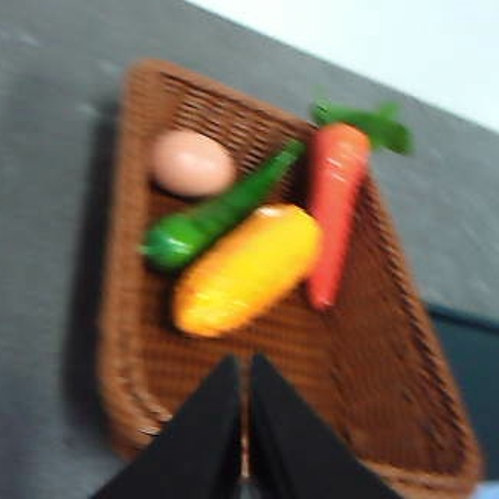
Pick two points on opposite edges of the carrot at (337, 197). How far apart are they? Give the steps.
Actual size: about 12.8 cm
Edges: (332, 306), (341, 125)
Size in the image = sqrt((341 - 332)^2 + (306 - 125)^2) = 181 px
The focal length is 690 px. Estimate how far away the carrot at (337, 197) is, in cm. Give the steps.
Distance from the camera = focal length * actual size / size in the image = 690 * 12.8 / 181 = 48.8 cm
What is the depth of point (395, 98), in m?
0.86
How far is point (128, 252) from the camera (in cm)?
32.5
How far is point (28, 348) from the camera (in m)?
0.34
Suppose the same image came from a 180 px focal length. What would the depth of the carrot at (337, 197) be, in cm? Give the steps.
Distance from the camera = focal length * actual size / size in the image = 180 * 12.8 / 181 = 12.7 cm
